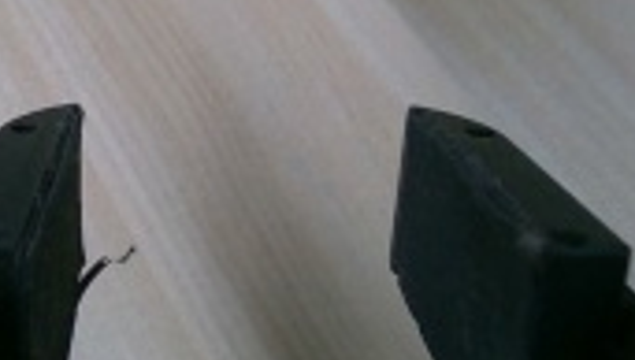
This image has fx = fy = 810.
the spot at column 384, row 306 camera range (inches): 5.9
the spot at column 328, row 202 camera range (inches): 6.0
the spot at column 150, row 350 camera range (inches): 5.8
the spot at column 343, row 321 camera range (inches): 5.9
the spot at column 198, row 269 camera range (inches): 5.9
